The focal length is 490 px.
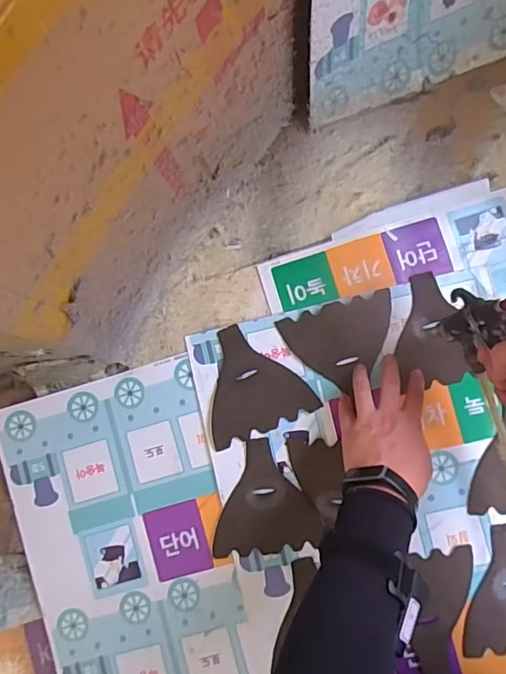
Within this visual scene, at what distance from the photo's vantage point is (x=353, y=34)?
0.532 m

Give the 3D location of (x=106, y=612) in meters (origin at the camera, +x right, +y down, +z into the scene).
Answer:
(-0.180, 0.338, 0.597)

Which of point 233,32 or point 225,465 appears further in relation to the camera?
point 225,465

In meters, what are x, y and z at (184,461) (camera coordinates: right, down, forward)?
(-0.084, 0.153, 0.596)

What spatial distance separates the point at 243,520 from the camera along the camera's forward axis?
0.579 meters

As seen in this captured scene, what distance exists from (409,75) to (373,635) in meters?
0.598

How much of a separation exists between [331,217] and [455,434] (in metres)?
0.298

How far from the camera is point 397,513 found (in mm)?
422

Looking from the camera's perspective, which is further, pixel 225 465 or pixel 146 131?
pixel 225 465

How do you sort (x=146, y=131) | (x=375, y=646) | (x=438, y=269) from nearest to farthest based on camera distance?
(x=375, y=646) → (x=146, y=131) → (x=438, y=269)

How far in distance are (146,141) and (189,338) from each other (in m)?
0.250

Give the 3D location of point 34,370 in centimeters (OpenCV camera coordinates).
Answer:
(-26.2, 4.0, 58.6)

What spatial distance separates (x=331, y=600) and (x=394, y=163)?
0.492m

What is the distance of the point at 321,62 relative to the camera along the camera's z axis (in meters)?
0.538

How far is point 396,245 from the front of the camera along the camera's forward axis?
589mm

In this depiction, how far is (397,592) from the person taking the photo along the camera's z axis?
1.240 feet

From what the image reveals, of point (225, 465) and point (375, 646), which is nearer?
point (375, 646)

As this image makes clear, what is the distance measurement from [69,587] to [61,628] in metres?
0.048

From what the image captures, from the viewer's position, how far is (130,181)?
1.407 ft

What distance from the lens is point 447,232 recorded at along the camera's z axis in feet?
1.921

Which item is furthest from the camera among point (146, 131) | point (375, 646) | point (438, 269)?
point (438, 269)

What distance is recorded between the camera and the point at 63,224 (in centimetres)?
38.3

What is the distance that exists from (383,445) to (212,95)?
37.5 cm
